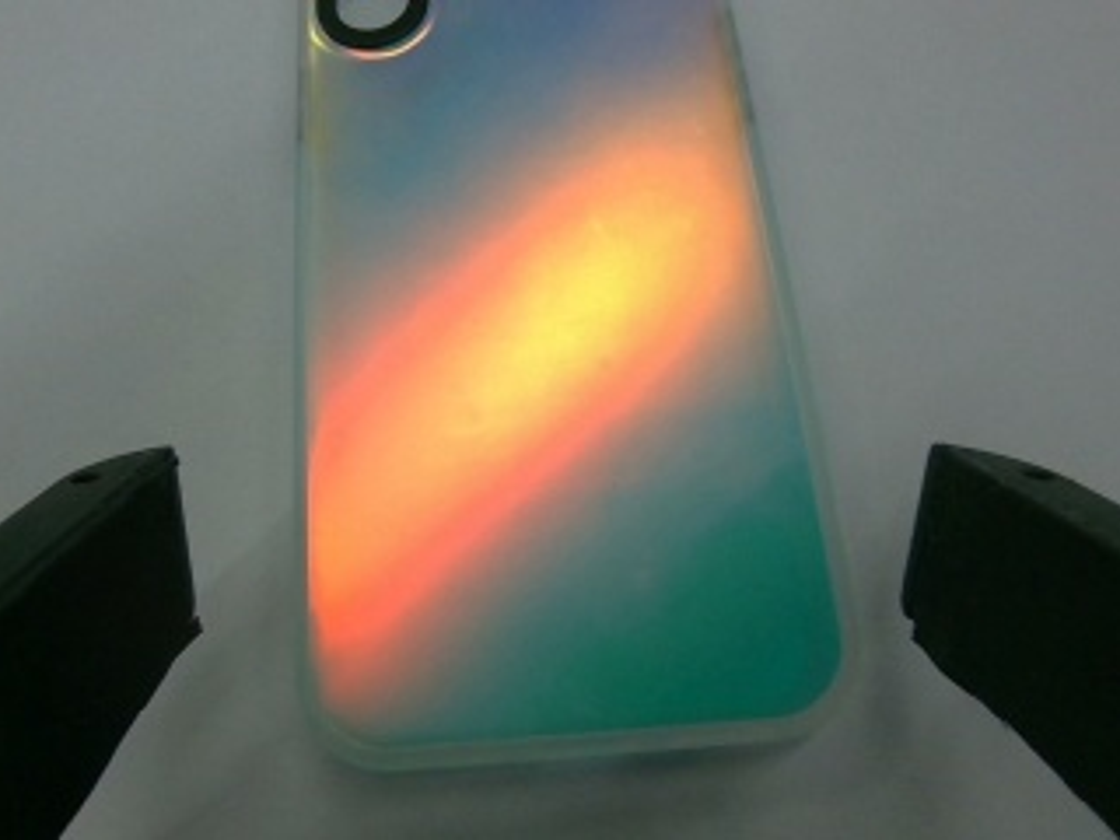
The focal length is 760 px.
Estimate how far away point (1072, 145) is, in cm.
13.4
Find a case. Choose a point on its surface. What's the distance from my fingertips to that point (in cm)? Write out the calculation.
Where the fingertips would meet: pixel (551, 470), depth ≈ 11.4 cm
Case: pixel (568, 383), depth ≈ 12.4 cm
Ahead = object depth − fingertip depth = 12.4 − 11.4 = 1.0 cm
Right of the fingertips ≈ 0.4 cm
Down from the fingertips ≈ -1.4 cm
Total distance = √(ahead² + right² + down²) = √(1.0² + 0.4² + (-1.4)²) = 1.8 cm
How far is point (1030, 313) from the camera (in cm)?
12.5
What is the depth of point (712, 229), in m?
0.132
